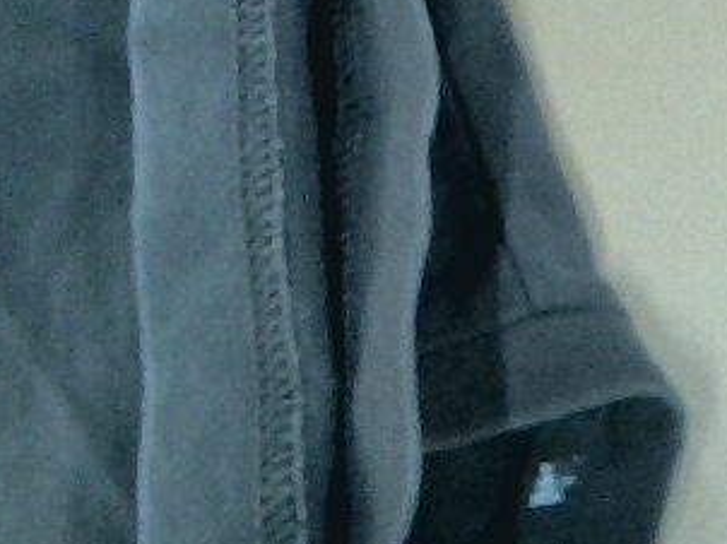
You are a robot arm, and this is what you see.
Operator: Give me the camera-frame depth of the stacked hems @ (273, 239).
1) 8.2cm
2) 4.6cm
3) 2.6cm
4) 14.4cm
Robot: 4
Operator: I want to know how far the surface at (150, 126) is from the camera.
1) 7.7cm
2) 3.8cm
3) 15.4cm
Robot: 3
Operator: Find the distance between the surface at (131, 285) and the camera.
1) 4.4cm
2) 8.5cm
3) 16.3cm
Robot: 3
